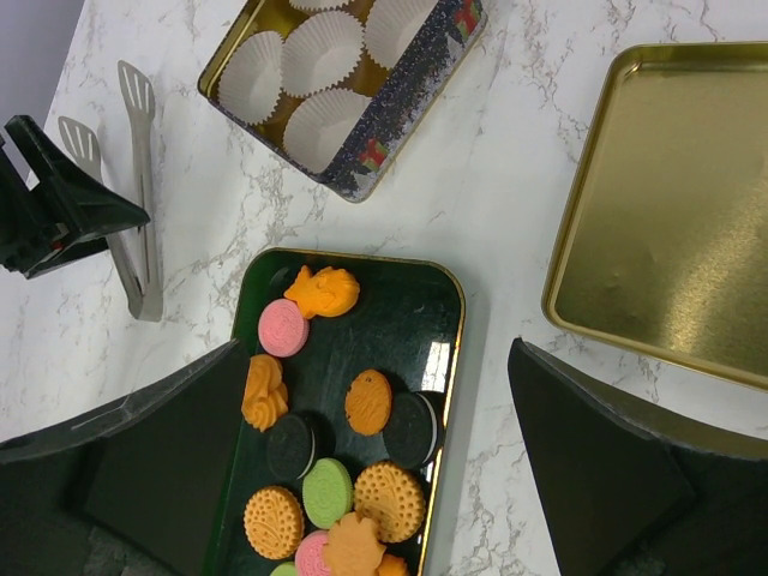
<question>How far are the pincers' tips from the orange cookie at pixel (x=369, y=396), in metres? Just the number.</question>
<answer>0.165</answer>
